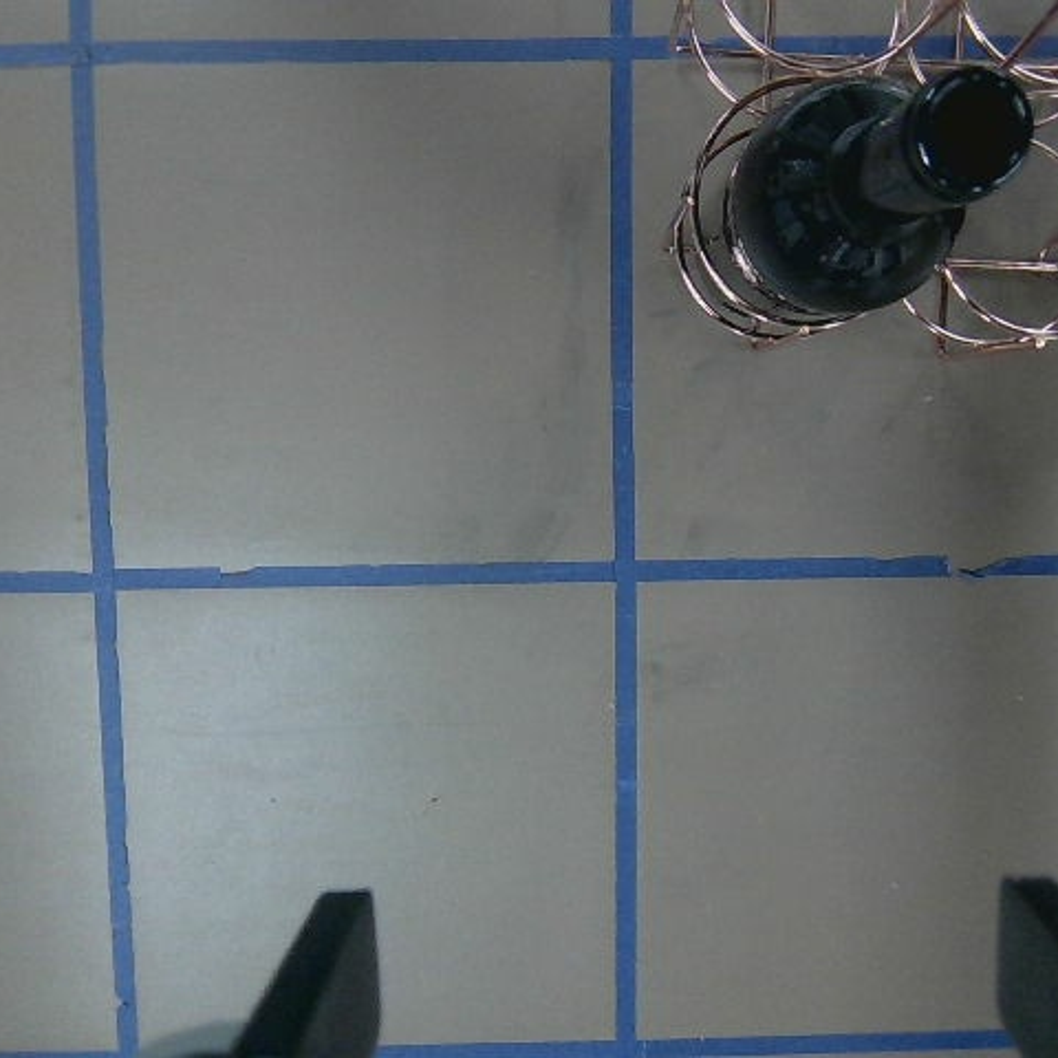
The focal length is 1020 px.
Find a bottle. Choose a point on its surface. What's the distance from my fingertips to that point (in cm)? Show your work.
Where the fingertips would meet: at (681, 905), depth: about 16.0 cm
Bottle: at (851, 186), depth: about 27.4 cm
Forward = object depth - fingertip depth = 27.4 - 16.0 = 11.4 cm
Right of the fingertips: about 5.4 cm
Down from the fingertips: about -15.1 cm
Distance = sqrt(forward^2 + right^2 + down^2) = sqrt(11.4^2 + 5.4^2 + (-15.1)^2) = 19.7 cm
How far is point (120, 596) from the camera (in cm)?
47.6
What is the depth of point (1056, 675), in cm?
49.0
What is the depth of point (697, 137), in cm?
46.3
